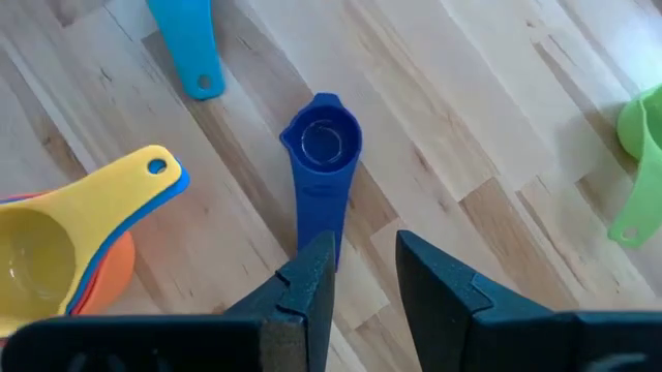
Relative to the gripper's fingertips, the blue cup at x=321, y=137 is positioned 2 cm to the left, 0 cm up and 16 cm forward.
Right now, the green measuring cup at x=637, y=222 is 26 cm from the gripper tips.
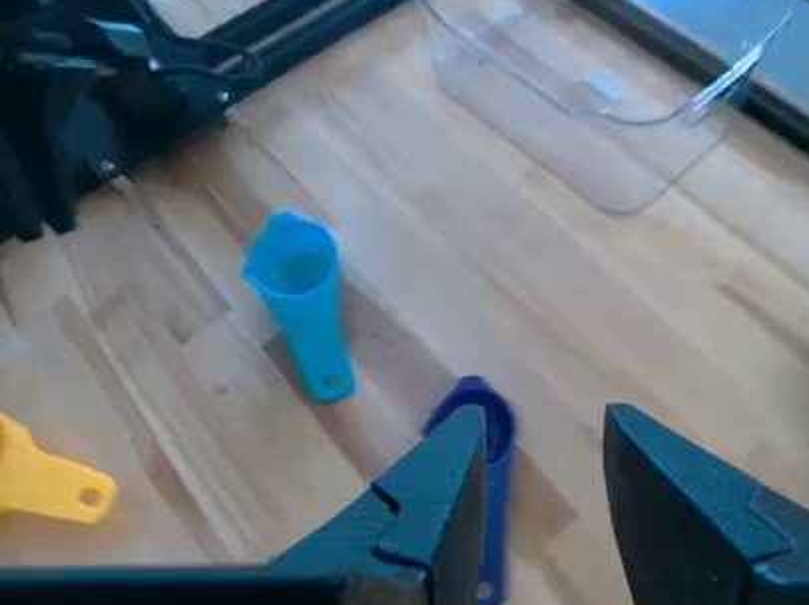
Right now, the blue cup at x=289, y=269 is 40 cm from the gripper tips.
